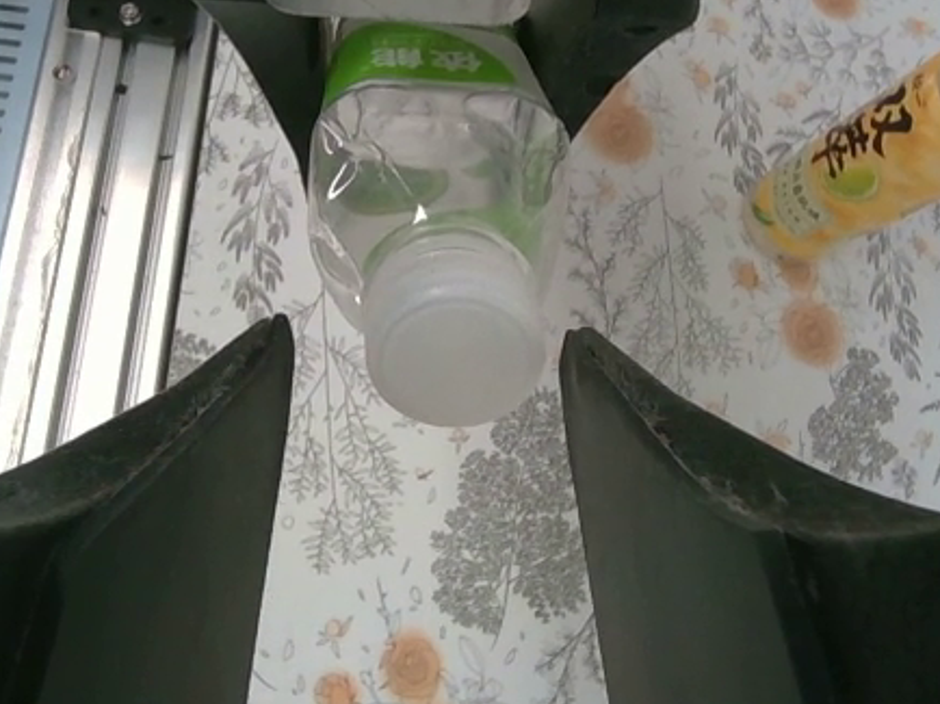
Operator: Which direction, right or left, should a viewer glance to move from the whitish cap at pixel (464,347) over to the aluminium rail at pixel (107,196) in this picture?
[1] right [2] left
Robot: [2]
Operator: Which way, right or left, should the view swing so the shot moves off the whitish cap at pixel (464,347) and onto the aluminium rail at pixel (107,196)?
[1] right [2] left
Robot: [2]
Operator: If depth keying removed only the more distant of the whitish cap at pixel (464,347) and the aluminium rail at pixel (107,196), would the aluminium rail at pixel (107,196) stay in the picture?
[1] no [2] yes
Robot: [1]
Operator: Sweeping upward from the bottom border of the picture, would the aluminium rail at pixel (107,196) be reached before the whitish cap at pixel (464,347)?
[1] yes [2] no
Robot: [2]
